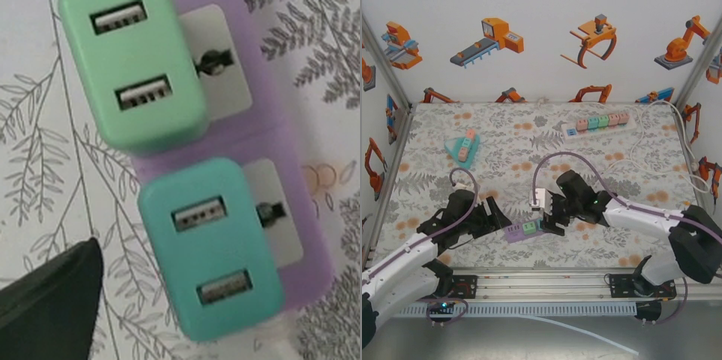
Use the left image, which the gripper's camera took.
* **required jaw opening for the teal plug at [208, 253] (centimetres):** 3
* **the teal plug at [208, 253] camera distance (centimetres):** 14
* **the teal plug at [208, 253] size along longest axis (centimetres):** 4
